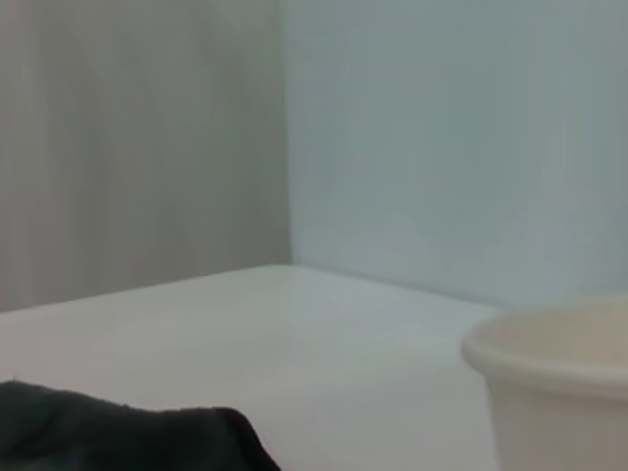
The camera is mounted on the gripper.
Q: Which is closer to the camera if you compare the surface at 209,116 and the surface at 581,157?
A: The surface at 581,157
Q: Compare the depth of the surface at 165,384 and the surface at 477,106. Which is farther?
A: The surface at 477,106
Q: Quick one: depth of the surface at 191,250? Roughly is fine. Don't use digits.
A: One thousand three hundred twenty-two millimetres
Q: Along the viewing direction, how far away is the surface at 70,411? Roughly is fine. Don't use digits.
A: Four hundred fifty-six millimetres
